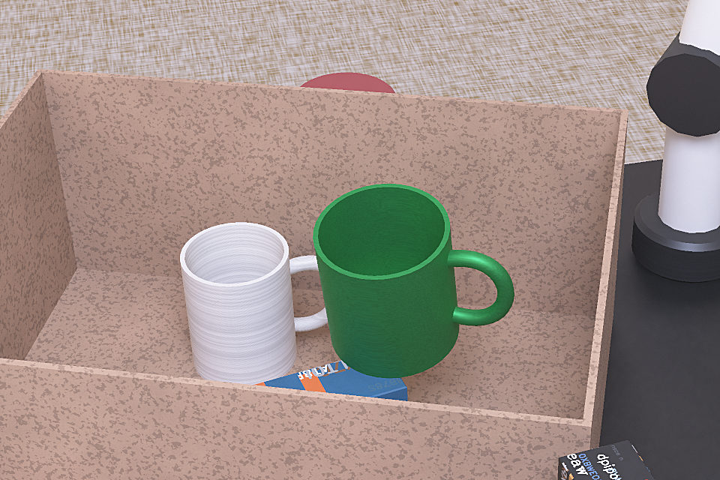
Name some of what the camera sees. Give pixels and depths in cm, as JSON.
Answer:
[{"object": "mug", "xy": [245, 313], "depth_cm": 99.1}]

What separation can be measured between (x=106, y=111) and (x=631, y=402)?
0.406 meters

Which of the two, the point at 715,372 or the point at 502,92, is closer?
the point at 715,372

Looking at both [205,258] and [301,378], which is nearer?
[301,378]

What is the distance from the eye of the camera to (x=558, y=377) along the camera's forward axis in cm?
102.6

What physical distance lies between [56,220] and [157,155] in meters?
0.092

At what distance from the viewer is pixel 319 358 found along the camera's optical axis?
1.051m

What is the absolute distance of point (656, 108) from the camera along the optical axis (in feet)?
3.424

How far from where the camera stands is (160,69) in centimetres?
328.2

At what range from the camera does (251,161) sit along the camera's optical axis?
1.058 metres

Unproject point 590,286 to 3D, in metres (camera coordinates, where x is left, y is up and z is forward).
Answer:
(-0.159, -0.032, 1.062)

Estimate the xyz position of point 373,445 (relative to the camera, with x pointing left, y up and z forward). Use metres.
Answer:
(-0.007, -0.104, 0.780)

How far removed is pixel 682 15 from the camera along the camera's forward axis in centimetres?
339.0

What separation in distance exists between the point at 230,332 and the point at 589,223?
25.1 cm

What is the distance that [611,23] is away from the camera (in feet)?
11.061

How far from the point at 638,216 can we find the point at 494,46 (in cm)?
222.4

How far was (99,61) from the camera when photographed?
3320mm

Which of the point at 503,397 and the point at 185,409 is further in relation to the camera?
the point at 503,397
